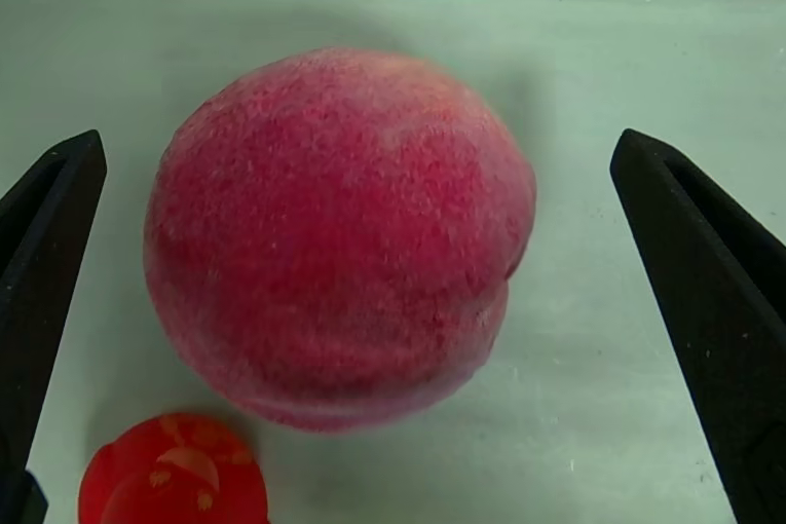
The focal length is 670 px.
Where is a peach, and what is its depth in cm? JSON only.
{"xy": [340, 209], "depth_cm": 9.3}
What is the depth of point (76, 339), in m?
0.179
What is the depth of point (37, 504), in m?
0.064
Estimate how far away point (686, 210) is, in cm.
10.1
